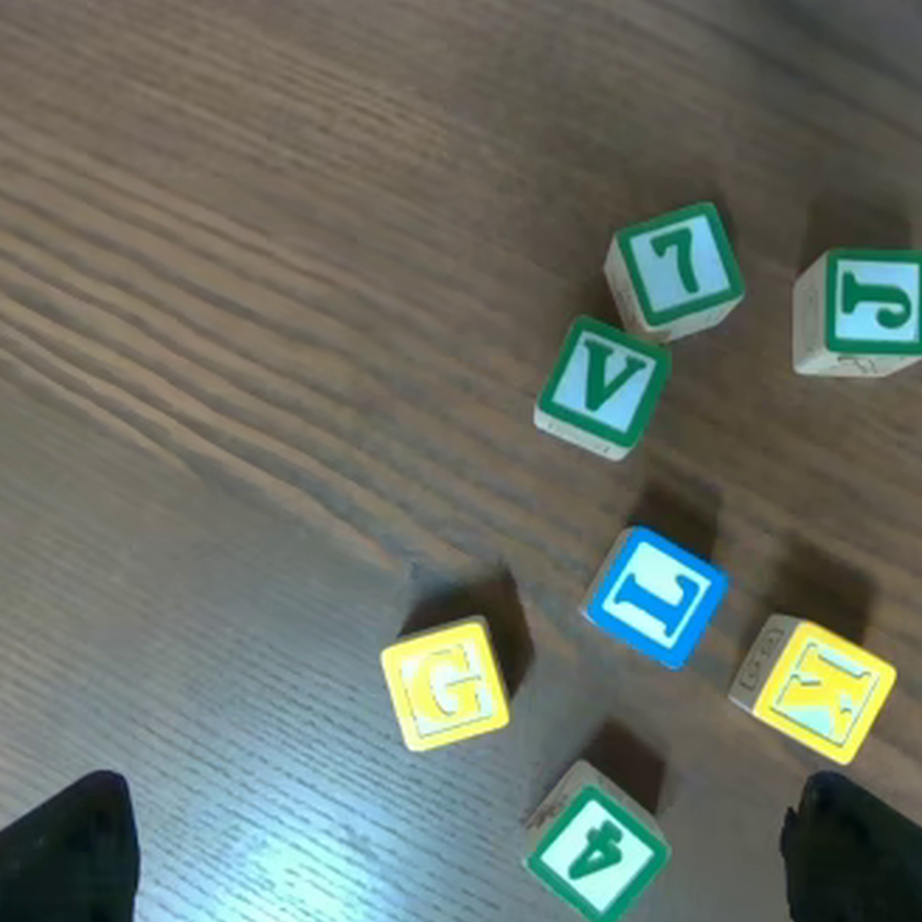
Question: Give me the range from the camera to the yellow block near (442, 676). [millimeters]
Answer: Its depth is about 255 mm.

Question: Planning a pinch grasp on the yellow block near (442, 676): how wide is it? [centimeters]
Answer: Probably around 3 cm.

